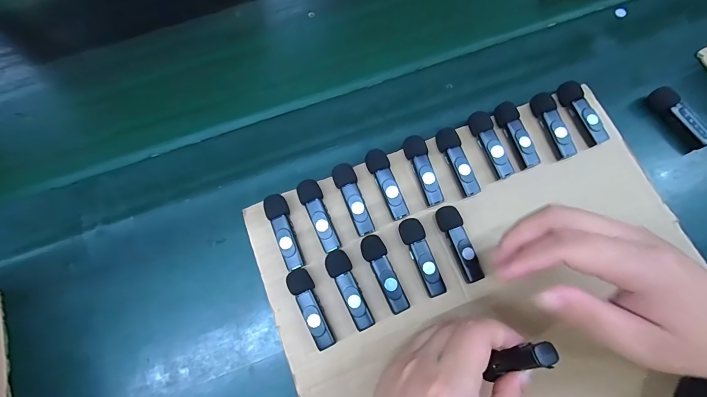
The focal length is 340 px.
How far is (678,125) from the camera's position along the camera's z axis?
1.025 feet

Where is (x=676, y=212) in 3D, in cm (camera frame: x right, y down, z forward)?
(28.3, 1.3, 29.4)

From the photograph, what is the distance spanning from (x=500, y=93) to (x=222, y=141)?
0.891 feet

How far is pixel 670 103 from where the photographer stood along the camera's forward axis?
0.314 metres

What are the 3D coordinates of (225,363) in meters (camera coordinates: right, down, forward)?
(-0.100, 0.129, 0.263)

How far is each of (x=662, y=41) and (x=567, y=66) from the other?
0.118 m

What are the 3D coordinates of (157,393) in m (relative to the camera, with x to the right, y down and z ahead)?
(-0.151, 0.150, 0.258)

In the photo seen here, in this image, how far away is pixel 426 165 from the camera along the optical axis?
29.1cm

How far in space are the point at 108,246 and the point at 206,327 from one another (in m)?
0.109

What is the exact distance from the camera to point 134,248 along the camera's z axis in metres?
0.287

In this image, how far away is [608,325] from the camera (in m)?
0.177

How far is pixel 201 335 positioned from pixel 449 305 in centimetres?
20.1

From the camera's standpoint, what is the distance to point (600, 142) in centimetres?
30.4

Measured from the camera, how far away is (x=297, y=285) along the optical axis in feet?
0.874

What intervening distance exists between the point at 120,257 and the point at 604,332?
1.133 ft

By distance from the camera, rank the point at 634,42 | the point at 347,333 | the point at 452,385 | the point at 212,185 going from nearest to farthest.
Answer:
the point at 452,385 → the point at 347,333 → the point at 212,185 → the point at 634,42

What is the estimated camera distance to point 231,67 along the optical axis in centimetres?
39.1

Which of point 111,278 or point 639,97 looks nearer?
point 111,278

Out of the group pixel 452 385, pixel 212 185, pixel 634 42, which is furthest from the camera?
pixel 634 42

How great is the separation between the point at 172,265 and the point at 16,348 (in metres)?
0.127

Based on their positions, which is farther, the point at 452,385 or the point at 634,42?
the point at 634,42

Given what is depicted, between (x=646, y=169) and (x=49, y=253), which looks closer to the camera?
(x=49, y=253)

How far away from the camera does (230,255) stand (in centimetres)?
28.6
